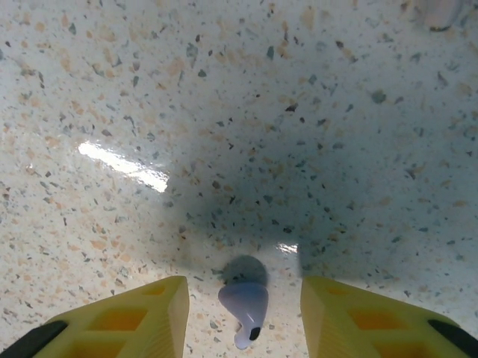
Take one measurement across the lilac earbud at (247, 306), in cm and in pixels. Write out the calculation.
True size: about 1.8 cm
Opposite edges: (238, 282), (258, 335)
Size in pixels = sqrt((258 - 238)^2 + (335 - 282)^2) = 57 px
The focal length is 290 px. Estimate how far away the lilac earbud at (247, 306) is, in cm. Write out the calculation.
Distance from the camera = focal length * true size / size in pixels = 290 * 1.8 / 57 = 9.2 cm
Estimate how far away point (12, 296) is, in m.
0.12
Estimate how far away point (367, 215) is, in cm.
8.9
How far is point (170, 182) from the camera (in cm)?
9.2
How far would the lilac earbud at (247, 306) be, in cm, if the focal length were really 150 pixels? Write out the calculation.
Distance from the camera = focal length * true size / size in pixels = 150 * 1.8 / 57 = 4.7 cm
